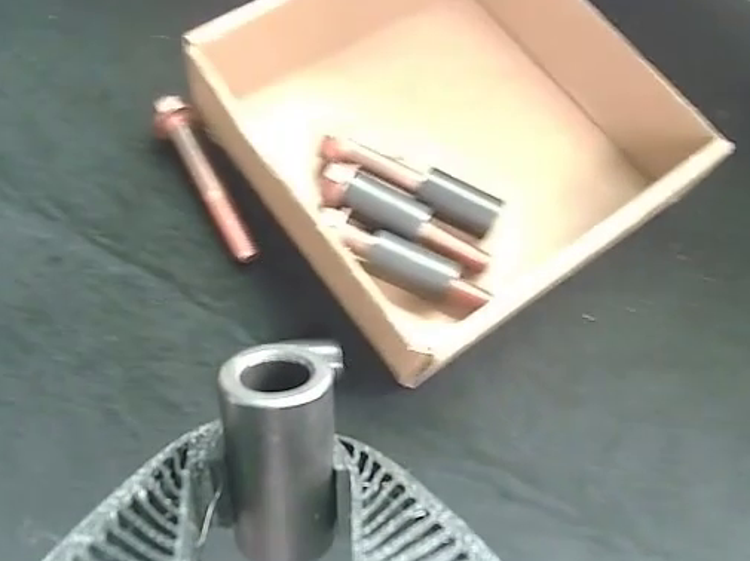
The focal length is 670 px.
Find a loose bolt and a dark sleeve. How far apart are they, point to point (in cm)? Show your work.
Loose bolt: at (207, 183), depth ≈ 29.9 cm
Dark sleeve: at (276, 494), depth ≈ 12.0 cm
Difference across the image ≈ 10.3 cm
Depth difference = 29.9 − 12.0 = 17.9 cm
Distance = √(difference across the image² + depth difference²) = √(10.3² + 17.9²) = 20.7 cm
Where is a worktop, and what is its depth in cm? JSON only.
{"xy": [14, 330], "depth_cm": 27.8}
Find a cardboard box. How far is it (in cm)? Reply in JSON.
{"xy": [428, 92], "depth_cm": 33.5}
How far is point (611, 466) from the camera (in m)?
0.28
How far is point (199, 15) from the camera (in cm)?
34.9
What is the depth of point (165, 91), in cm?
33.0
